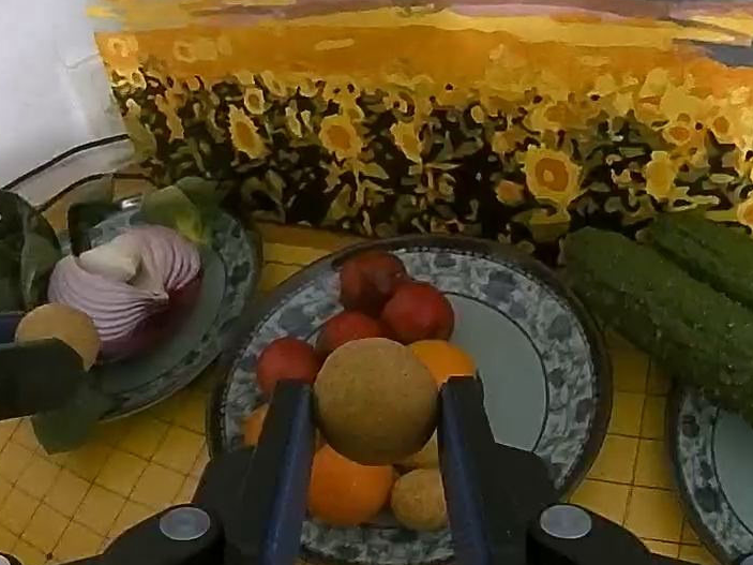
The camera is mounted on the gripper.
To slide the long cucumber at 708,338 until it touches the brown fruit at 375,396, which way, left or right, must the long cucumber be pushed as seen in the image?
left

If image x increased to the left instead, would the x of the brown fruit at 375,396 minus the x of the long cucumber be negative or positive?
positive

If this scene were split into depth-ordered layers for compositing, would the layer for the brown fruit at 375,396 sit above the layer for the long cucumber?
yes

